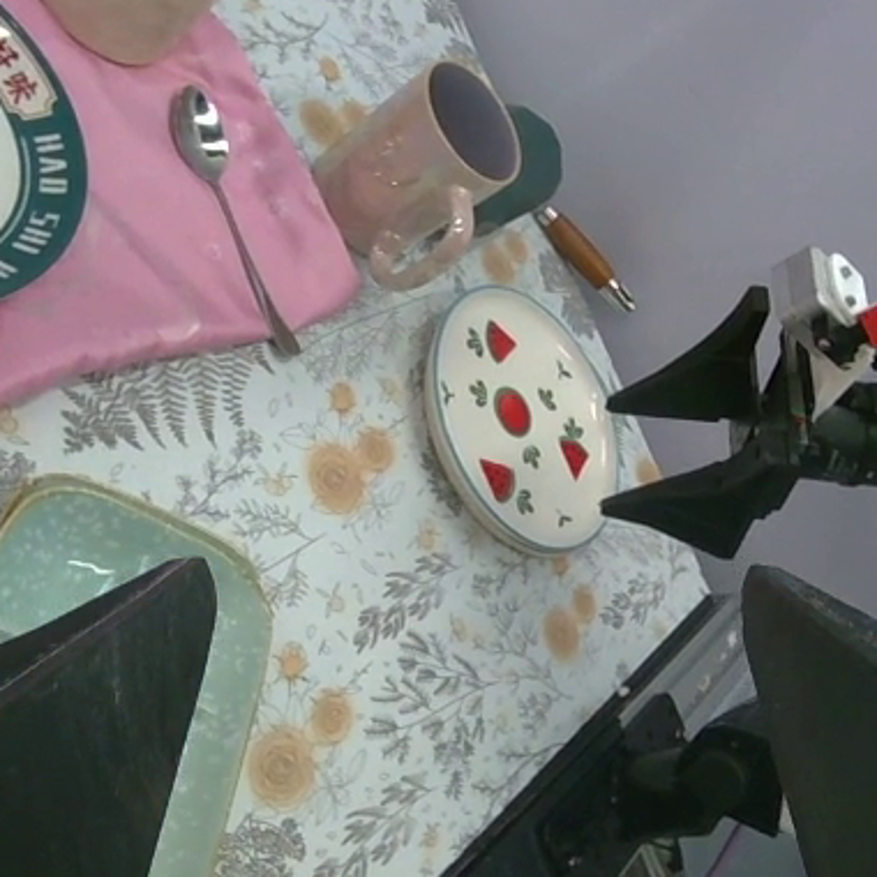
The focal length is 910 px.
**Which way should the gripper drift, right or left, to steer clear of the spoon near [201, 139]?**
right

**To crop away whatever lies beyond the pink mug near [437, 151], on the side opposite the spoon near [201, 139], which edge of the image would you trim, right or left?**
right

